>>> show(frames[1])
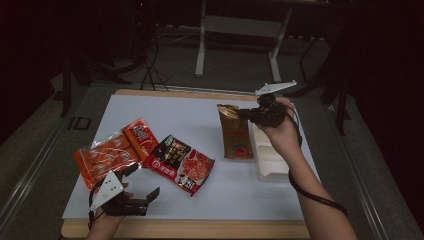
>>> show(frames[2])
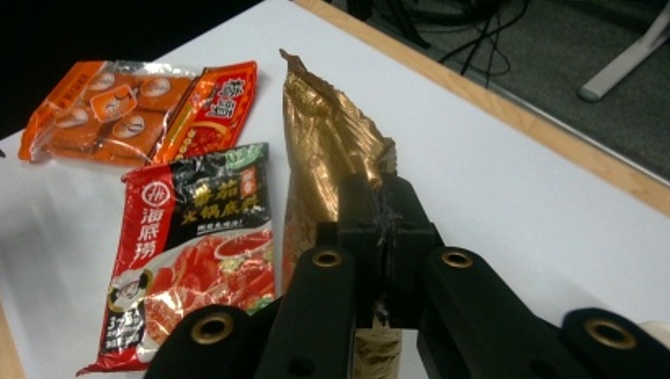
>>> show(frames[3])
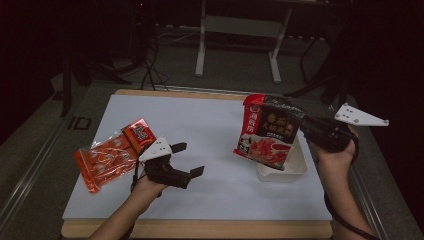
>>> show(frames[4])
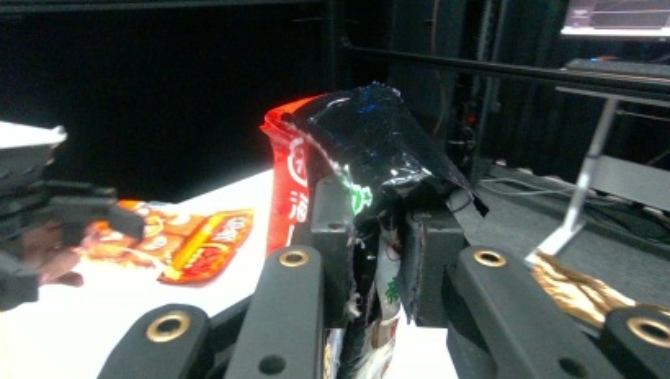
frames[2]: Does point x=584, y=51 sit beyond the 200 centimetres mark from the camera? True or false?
false
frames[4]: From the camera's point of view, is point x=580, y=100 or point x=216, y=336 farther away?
That would be point x=580, y=100.
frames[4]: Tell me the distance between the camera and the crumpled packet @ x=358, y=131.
It's about 10.2 centimetres away.
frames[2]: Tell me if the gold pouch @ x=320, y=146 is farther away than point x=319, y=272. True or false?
true
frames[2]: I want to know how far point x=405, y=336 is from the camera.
It's about 28.5 centimetres away.
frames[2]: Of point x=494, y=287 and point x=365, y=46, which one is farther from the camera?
The more distant is point x=365, y=46.
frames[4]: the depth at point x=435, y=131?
It's roughly 161.2 centimetres from the lens.
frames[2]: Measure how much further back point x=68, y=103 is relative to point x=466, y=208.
I'd say 10.1 centimetres.
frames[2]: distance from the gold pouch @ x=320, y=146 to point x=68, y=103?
It comes to 48.1 centimetres.
